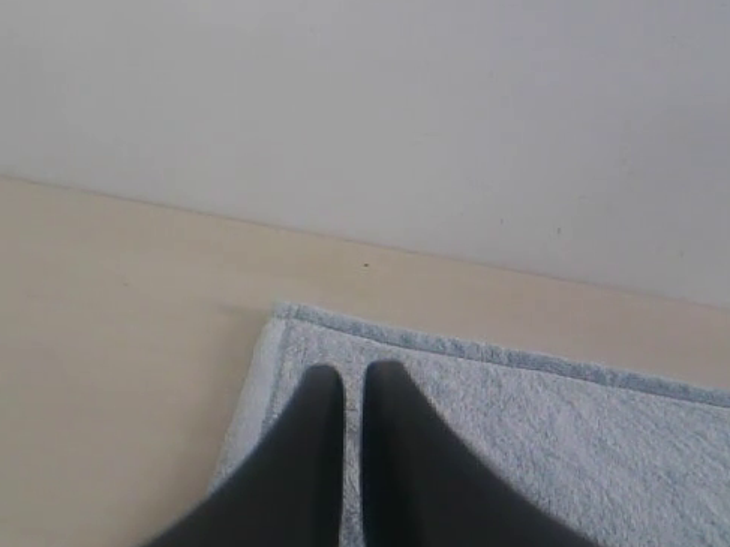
The front-to-back separation from the point at 327,424 back to the point at 27,430 is 31.1 centimetres.
The point at 579,110 lies at roughly 62.4 centimetres from the camera.
Looking through the camera, the point at 60,303 is about 52.4 centimetres away.
The actual distance between the point at 93,81 and the point at 327,424 is close to 63.4 centimetres.
In this image, the depth of the point at 93,81 is roughly 65.1 centimetres.
The depth of the point at 652,280 is 69.2 centimetres.
Along the camera's viewing axis, the point at 534,171 is 65.3 centimetres out.
